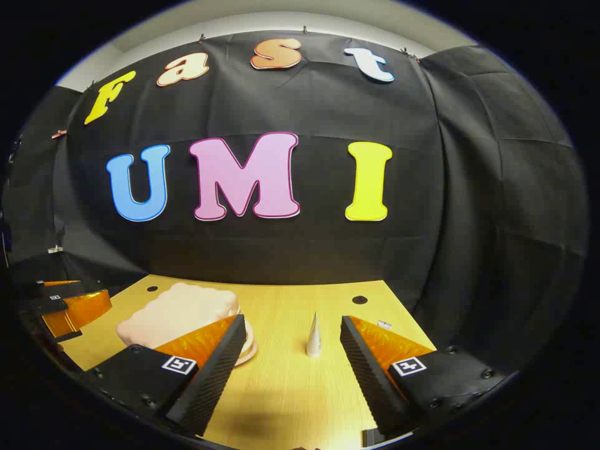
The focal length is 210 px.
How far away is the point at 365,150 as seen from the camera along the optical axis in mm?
616

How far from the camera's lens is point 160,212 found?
0.598 metres

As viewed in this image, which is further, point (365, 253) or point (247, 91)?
point (365, 253)

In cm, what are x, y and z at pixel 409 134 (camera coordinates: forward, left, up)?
(61.8, -42.6, 39.6)

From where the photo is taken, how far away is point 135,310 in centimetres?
47.5

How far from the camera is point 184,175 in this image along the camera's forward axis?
580 millimetres

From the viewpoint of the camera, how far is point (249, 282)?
2.459 feet

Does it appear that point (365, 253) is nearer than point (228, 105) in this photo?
No

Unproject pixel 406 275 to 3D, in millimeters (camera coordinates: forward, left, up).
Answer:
(769, -471, -245)

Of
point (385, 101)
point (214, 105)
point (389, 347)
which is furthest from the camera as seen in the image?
point (385, 101)

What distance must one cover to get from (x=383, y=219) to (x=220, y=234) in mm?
588

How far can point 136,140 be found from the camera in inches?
19.12

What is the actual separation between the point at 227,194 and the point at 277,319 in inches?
18.77

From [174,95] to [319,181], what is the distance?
2.166ft

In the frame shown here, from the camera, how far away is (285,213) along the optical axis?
2.140ft

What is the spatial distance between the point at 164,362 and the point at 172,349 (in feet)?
0.079

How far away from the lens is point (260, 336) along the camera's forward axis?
469 mm
